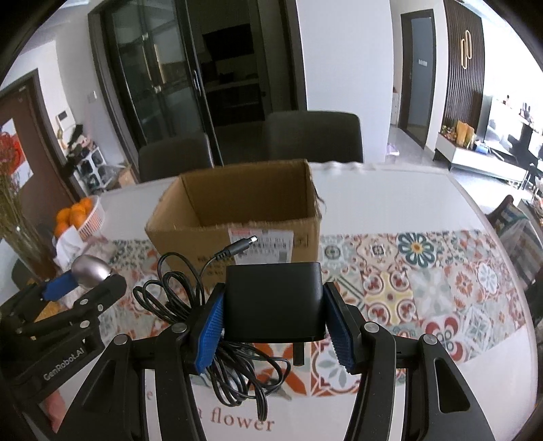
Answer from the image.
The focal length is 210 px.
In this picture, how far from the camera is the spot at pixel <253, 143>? 251.6 cm, roughly.
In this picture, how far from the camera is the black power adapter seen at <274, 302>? 10.0 cm, roughly.
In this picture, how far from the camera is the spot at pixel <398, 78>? 220.5 cm, roughly.
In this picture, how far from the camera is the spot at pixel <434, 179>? 50.8 cm, roughly.
